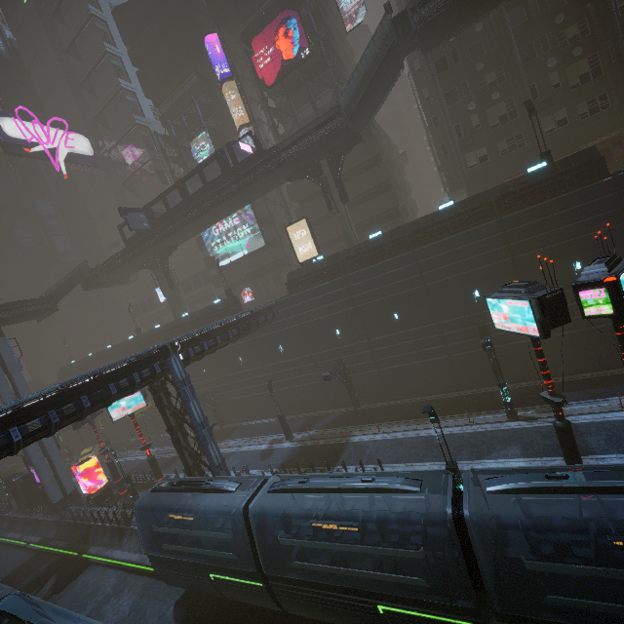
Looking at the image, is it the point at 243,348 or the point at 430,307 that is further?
the point at 243,348

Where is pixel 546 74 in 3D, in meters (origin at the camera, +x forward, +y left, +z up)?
(25.70, -19.32, 19.56)

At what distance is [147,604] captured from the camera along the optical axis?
17422 mm

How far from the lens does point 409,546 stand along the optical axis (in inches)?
401

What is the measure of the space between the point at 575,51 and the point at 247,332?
3578cm

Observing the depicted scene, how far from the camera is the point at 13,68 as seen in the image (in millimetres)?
64438

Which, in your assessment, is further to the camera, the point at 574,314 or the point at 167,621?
the point at 574,314

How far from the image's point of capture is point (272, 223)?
41156 millimetres

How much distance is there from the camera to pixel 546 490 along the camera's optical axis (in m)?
8.34

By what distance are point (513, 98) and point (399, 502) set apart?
113ft

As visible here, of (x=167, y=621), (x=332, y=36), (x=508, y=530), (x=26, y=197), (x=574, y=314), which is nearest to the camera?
(x=508, y=530)

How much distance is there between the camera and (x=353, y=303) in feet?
89.2

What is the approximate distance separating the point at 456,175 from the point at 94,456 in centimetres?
5504

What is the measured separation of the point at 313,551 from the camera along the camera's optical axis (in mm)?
13703

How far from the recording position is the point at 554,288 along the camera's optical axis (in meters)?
10.3

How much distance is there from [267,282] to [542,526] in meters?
37.7

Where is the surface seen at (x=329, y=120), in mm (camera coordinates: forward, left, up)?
(24844, -1359, 15256)

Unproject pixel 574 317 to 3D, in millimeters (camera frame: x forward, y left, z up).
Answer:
(20828, -17541, -358)

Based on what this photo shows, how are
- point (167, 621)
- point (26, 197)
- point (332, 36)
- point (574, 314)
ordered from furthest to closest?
point (26, 197)
point (332, 36)
point (574, 314)
point (167, 621)

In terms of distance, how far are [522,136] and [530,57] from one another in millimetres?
5816

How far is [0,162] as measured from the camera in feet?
230

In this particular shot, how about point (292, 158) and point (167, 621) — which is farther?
point (292, 158)

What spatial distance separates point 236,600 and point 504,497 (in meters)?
13.3
